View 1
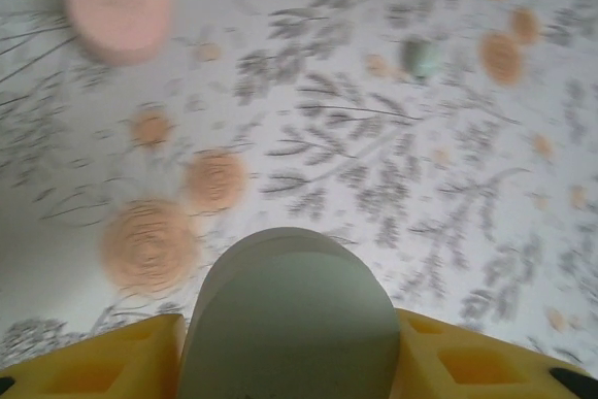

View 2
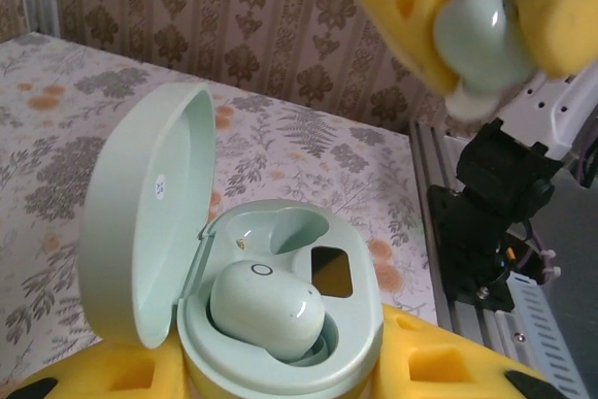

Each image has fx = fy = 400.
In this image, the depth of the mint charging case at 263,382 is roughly 6.2 centimeters.
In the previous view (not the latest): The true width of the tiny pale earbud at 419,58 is 2.1 centimeters.
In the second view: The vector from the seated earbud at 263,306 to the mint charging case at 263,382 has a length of 1.2 centimeters.
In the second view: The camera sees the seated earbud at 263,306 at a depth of 6.8 centimeters.
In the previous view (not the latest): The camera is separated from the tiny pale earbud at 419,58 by 23.6 centimeters.
